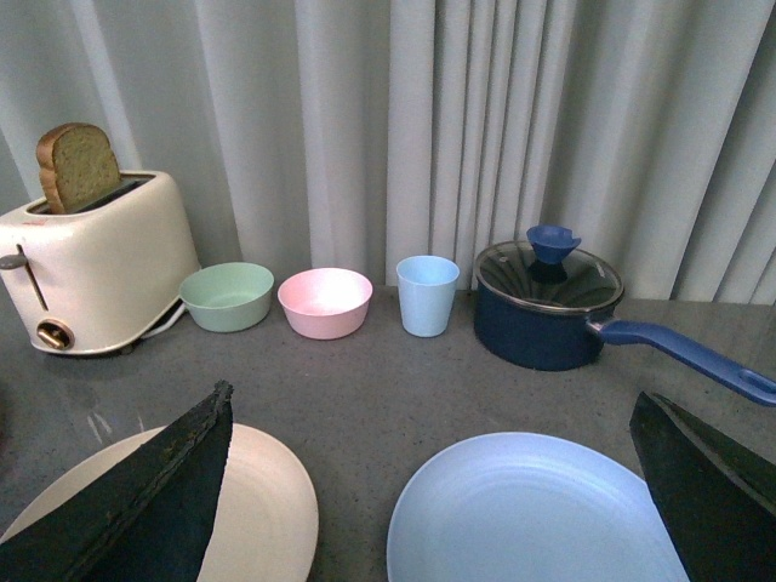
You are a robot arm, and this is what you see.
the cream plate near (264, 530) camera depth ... 36.0 cm
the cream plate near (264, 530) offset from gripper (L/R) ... 10.1 cm left
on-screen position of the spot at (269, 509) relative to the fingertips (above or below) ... below
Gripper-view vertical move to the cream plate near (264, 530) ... down
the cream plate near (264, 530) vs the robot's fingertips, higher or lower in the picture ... lower
